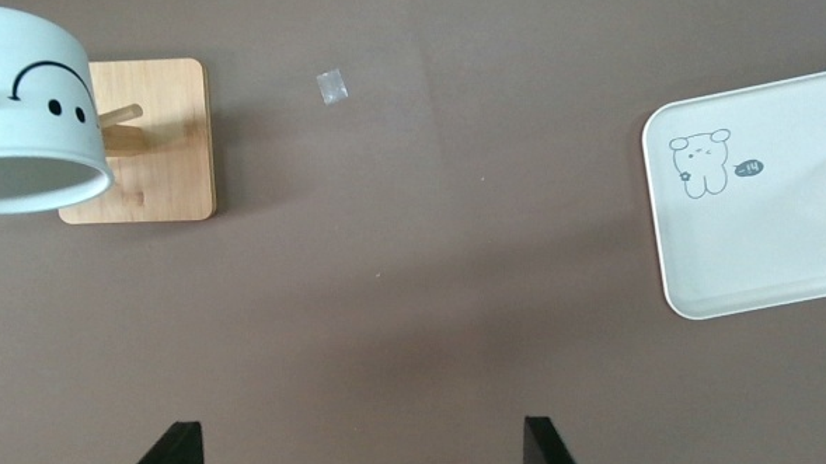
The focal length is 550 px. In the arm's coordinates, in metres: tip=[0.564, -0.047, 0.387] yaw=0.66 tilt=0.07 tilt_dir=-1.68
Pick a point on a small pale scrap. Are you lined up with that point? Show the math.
Small pale scrap: at (333, 87)
Going straight down, the gripper lands at: (409, 235)
Gap right in the picture: about -0.072 m
Gap up in the picture: about 0.148 m
Picture right, in the arm's axes = (cos(yaw), sin(yaw)) = (cos(0.66), sin(0.66)) = (0.790, 0.613)
Picture up, in the arm's axes = (-sin(yaw), cos(yaw)) = (-0.613, 0.790)
Move = gap right * picture right + gap up * picture up = -0.072 * (0.790, 0.613) + 0.148 * (-0.613, 0.790) = (-0.148, 0.073) m
Goal = tip + move = (0.564, -0.047) + (-0.148, 0.073) = (0.416, 0.026) m
Distance to move = sqrt((-0.148)^2 + 0.073^2) = 0.165 m
Lined up (within 0.02 m)? 0.165 >= 0.02, so no
